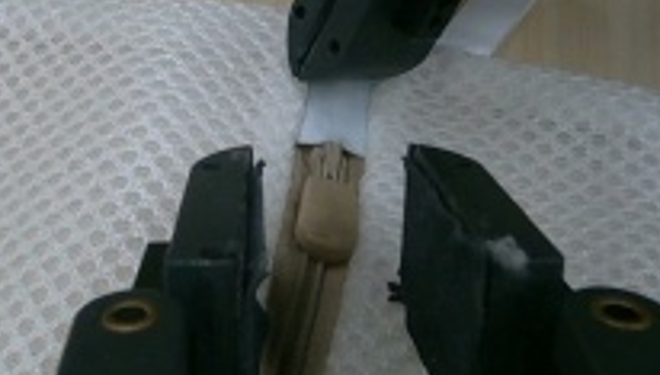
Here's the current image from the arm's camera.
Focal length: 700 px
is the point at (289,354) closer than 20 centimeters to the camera Yes.
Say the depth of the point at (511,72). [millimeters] The range from the camera to the point at (511,72) is 144 millimeters.
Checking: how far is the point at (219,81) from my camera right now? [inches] The z-distance from the camera to the point at (219,81) is 5.3 inches.
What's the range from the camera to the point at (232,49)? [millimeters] The distance between the lens and the point at (232,49) is 138 millimeters.
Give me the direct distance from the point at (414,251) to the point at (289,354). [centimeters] The straight-line distance between the point at (414,251) and the point at (289,354) is 3.6 centimeters.
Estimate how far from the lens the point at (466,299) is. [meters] The range from the camera to the point at (466,299) is 0.075 meters.
